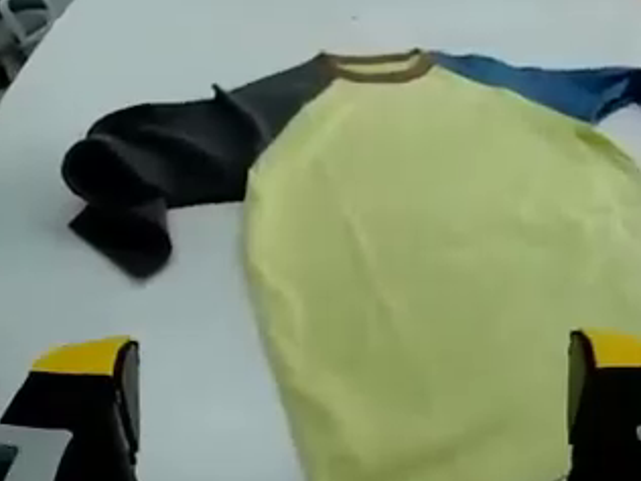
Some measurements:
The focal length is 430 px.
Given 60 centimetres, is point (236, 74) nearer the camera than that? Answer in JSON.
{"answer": true}
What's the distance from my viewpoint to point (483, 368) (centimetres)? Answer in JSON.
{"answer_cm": 22.0}
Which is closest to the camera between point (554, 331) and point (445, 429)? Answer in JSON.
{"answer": "point (445, 429)"}
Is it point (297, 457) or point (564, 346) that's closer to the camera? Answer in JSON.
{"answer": "point (297, 457)"}
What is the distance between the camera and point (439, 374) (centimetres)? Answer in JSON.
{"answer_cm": 21.9}
